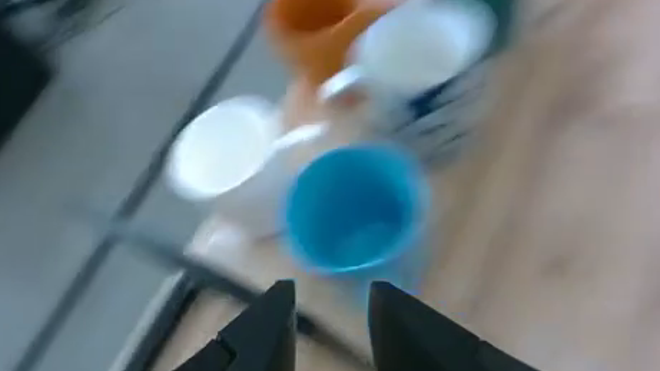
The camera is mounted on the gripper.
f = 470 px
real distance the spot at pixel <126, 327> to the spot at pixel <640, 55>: 1.51 metres.
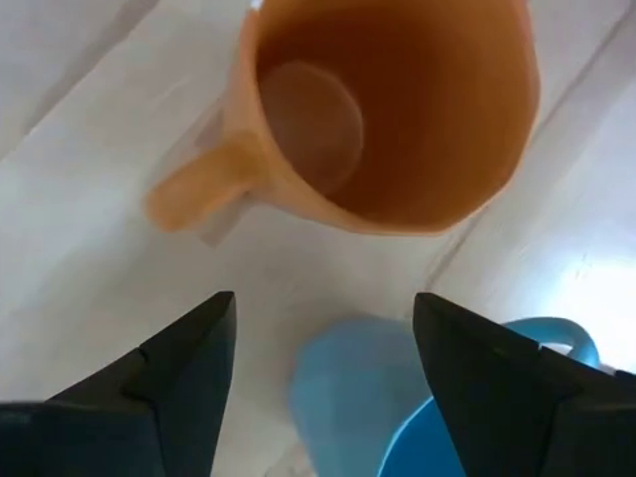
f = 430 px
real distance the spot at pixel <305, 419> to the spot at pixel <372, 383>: 0.05 metres.
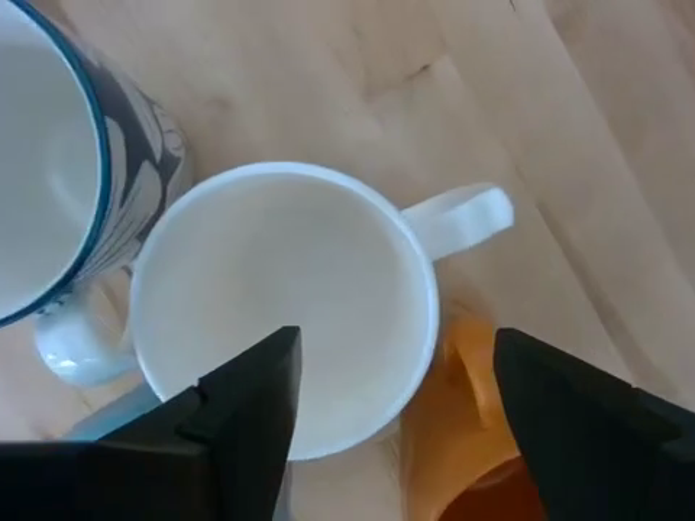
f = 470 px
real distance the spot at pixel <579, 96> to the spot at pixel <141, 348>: 0.21 metres.
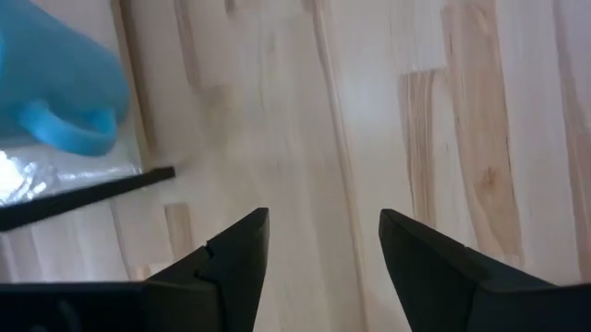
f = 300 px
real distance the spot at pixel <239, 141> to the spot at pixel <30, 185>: 0.16 metres.
